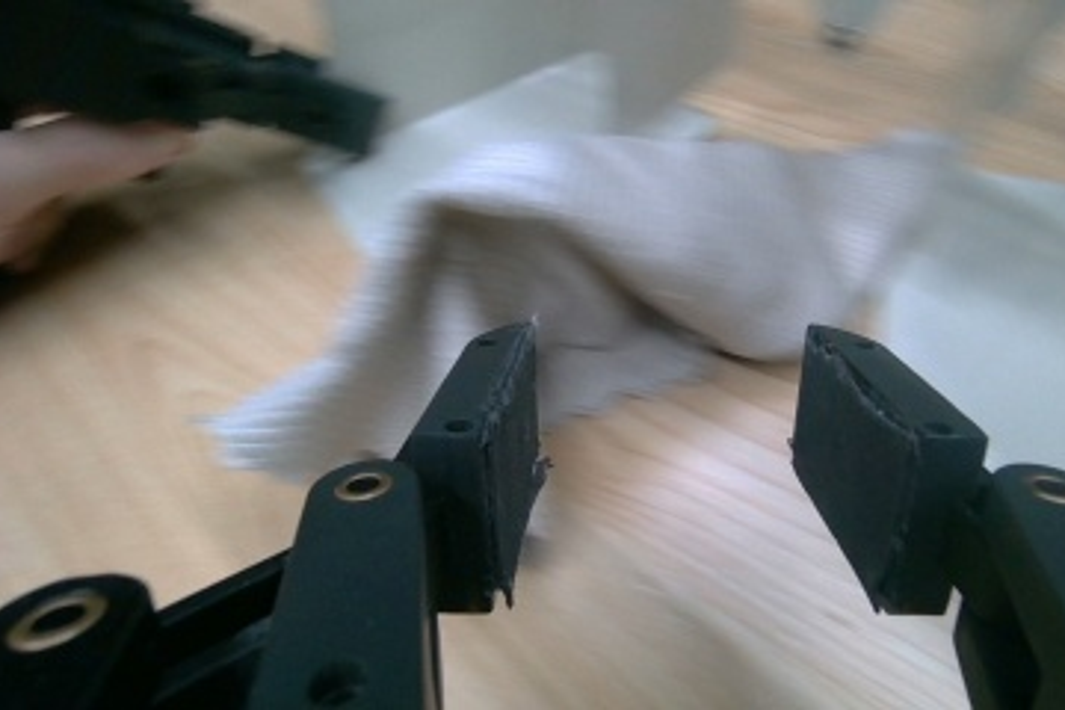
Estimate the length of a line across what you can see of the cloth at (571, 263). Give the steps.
Real size ≈ 7.1 cm
Edges: (548, 137), (598, 410)
Apparent size = √((598 - 548)² + (410 - 137)²) = 278 px
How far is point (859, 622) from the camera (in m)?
0.137
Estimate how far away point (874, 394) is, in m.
0.085
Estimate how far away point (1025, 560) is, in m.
0.061
